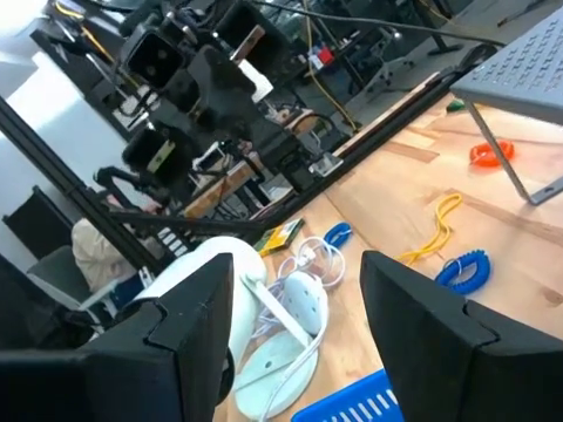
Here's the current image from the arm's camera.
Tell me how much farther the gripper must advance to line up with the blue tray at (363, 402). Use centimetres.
9.3 cm.
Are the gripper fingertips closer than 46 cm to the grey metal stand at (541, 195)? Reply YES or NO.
YES.
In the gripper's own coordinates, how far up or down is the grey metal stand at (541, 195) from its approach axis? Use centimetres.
Down 5.4 cm.
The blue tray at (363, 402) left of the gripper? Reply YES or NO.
NO.
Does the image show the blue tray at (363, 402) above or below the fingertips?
Below.
